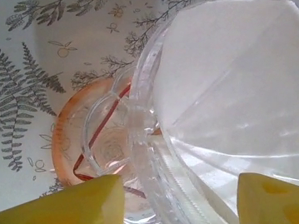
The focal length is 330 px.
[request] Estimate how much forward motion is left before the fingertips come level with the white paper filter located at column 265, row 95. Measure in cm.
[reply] approx. 6.6 centimetres
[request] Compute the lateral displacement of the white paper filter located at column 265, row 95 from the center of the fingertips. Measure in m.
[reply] 0.041 metres to the right
